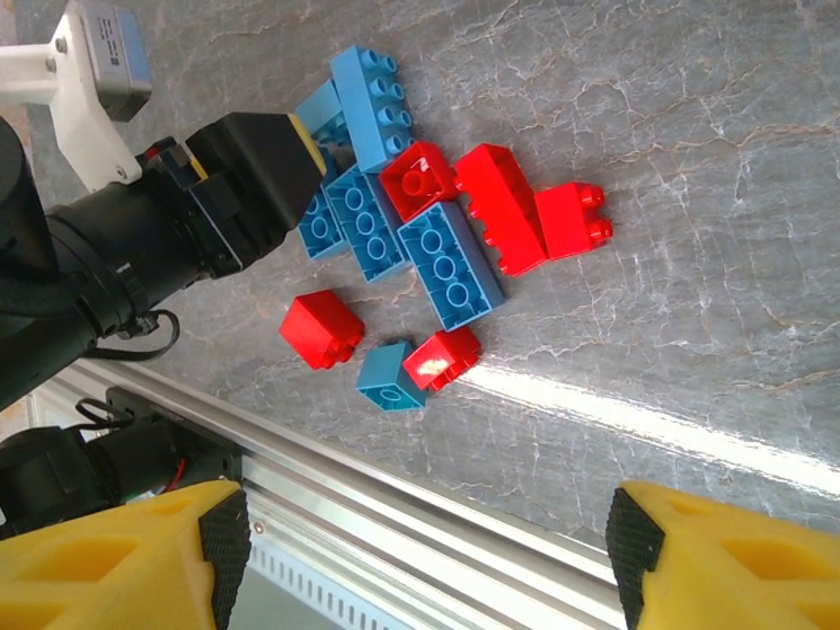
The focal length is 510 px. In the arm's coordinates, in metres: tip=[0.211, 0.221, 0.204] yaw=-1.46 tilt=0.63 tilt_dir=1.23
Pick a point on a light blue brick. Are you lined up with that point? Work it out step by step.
Light blue brick: pixel (372, 97)
Going straight down, the gripper lands at: (641, 319)
Error right in the image ≈ -0.136 m
Error up in the image ≈ 0.113 m
Image right, in the arm's axes = (cos(yaw), sin(yaw)) = (cos(-1.46), sin(-1.46)) = (0.111, -0.994)
Image up, in the arm's axes = (-sin(yaw), cos(yaw)) = (0.994, 0.111)
Move = error right * image right + error up * image up = -0.136 * (0.111, -0.994) + 0.113 * (0.994, 0.111) = (0.097, 0.148) m
New position = tip + move = (0.211, 0.221) + (0.097, 0.148) = (0.308, 0.369) m
Distance to move = sqrt(0.097^2 + 0.148^2) = 0.177 m
Lined up (within 0.02 m)? 0.177 >= 0.02, so no
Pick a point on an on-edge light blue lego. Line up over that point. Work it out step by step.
On-edge light blue lego: pixel (453, 269)
Going straight down, the gripper lands at: (641, 319)
Error right in the image ≈ -0.091 m
Error up in the image ≈ 0.022 m
Image right, in the arm's axes = (cos(yaw), sin(yaw)) = (cos(-1.46), sin(-1.46)) = (0.111, -0.994)
Image up, in the arm's axes = (-sin(yaw), cos(yaw)) = (0.994, 0.111)
Move = error right * image right + error up * image up = -0.091 * (0.111, -0.994) + 0.022 * (0.994, 0.111) = (0.012, 0.093) m
New position = tip + move = (0.211, 0.221) + (0.012, 0.093) = (0.223, 0.314) m
Distance to move = sqrt(0.012^2 + 0.093^2) = 0.094 m
Lined up already (within 0.02 m)? 0.094 >= 0.02, so no
